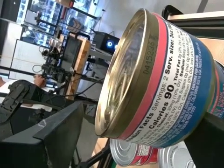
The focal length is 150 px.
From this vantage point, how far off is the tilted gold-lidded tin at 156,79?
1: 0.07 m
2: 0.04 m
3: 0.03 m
1

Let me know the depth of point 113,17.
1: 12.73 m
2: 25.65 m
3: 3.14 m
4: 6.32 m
3

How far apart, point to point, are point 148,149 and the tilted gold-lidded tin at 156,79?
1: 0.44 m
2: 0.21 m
2

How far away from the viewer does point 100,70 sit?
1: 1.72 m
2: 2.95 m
2

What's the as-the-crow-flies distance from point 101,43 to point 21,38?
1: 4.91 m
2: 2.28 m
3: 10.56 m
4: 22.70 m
2

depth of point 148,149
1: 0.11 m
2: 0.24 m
2

